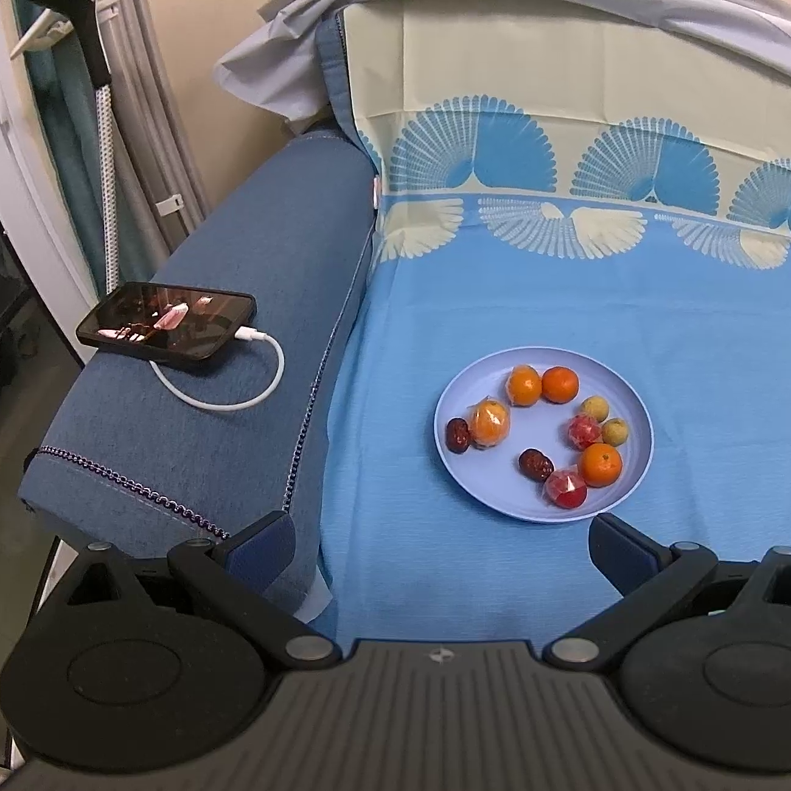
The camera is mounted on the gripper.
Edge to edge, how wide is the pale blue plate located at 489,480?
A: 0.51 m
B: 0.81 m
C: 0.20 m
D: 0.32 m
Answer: C
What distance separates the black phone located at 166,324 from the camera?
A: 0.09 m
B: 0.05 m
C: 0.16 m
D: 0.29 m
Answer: D
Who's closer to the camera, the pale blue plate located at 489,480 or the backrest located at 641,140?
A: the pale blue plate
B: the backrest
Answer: A
